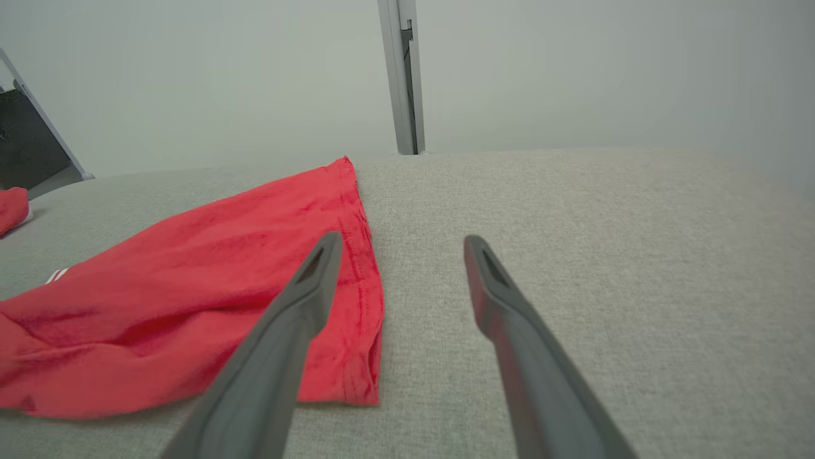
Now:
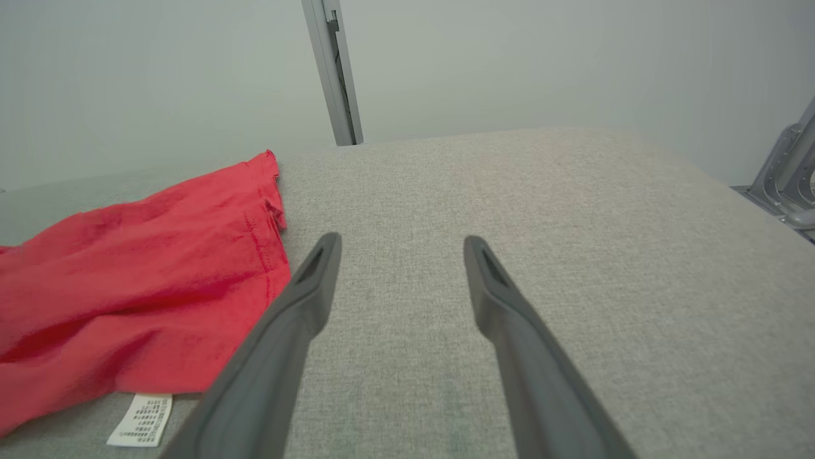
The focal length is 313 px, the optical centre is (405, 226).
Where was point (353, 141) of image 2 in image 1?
[414, 150]
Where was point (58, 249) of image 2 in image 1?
[160, 240]
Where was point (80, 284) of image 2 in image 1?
[185, 277]
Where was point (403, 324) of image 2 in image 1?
hidden
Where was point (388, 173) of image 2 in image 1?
[468, 187]
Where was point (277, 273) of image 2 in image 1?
[368, 283]
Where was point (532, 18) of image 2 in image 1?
[616, 31]
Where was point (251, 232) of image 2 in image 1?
[345, 240]
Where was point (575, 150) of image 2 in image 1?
[672, 175]
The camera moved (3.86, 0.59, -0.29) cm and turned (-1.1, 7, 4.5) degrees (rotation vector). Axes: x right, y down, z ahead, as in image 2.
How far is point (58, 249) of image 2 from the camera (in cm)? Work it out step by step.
In image 1: (160, 240)
Lens distortion: too large to triangulate
Depth ≈ 21.9 cm
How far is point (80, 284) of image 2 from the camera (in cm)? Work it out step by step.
In image 1: (185, 277)
Lens distortion: too large to triangulate
Depth ≈ 18.7 cm
